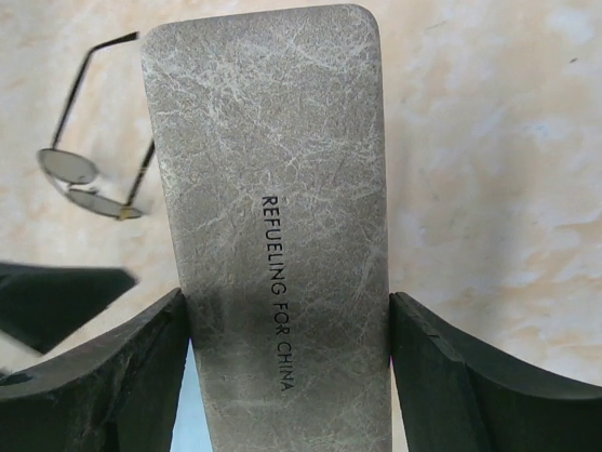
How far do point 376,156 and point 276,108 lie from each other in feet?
0.101

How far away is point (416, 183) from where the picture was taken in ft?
0.853

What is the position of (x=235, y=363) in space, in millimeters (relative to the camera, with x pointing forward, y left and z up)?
(135, 21, -45)

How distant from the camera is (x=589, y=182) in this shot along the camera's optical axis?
0.212 meters

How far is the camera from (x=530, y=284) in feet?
0.725

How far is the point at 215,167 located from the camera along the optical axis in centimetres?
12.2

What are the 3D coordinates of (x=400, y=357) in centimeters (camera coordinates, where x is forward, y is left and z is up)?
(12.3, -2.9, -3.9)

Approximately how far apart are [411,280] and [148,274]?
0.794 feet

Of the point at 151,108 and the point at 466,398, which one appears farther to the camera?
the point at 151,108

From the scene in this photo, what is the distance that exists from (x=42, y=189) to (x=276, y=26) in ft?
1.598

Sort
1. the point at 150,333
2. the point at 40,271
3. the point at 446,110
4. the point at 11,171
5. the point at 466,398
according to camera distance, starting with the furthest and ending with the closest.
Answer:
the point at 11,171, the point at 446,110, the point at 40,271, the point at 150,333, the point at 466,398

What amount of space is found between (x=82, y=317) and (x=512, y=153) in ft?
0.853

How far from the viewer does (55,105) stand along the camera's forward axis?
50.2cm

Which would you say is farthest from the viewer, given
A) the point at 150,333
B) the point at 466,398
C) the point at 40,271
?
the point at 40,271

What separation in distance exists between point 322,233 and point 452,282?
146 millimetres

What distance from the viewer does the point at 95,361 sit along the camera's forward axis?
0.272ft

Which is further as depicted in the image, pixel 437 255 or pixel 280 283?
pixel 437 255

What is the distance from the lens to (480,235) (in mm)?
237

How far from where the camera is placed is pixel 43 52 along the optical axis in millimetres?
530

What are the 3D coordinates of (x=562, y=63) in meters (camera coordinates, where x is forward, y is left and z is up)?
(0.225, -0.139, 0.087)

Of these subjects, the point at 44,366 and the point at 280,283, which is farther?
the point at 280,283

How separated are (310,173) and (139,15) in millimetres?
401

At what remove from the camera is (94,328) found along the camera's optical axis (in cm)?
41.9
